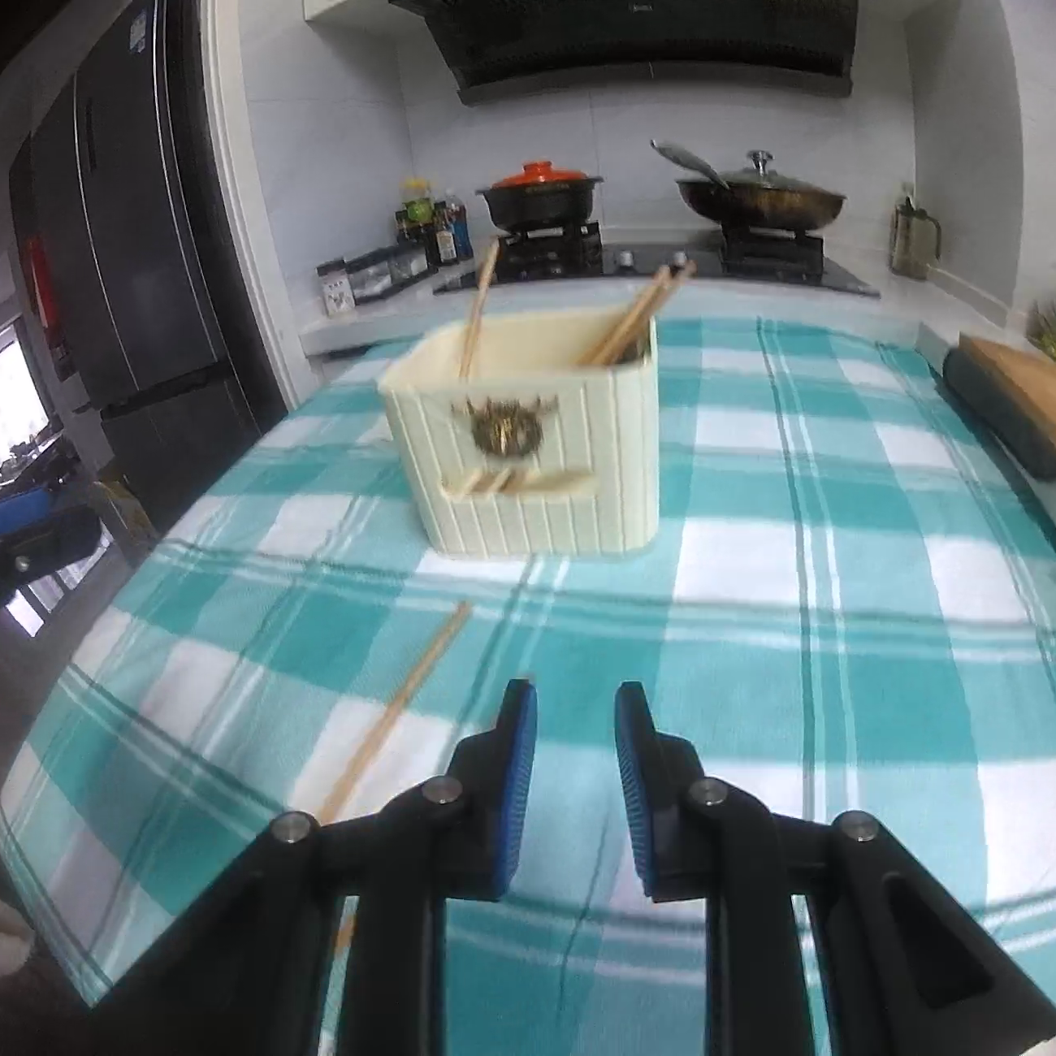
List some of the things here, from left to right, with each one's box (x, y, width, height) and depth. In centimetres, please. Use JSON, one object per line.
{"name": "wooden chopstick", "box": [318, 600, 154, 224], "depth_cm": 22.9}
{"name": "cream utensil holder", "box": [379, 307, 280, 250], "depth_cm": 26.1}
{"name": "black gas stove", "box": [435, 223, 444, 74], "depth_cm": 79.3}
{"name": "black pot with orange lid", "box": [477, 160, 126, 74], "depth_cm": 70.9}
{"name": "wooden chopstick", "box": [579, 265, 92, 101], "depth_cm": 29.6}
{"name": "frying pan with lid", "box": [651, 141, 195, 92], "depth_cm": 58.7}

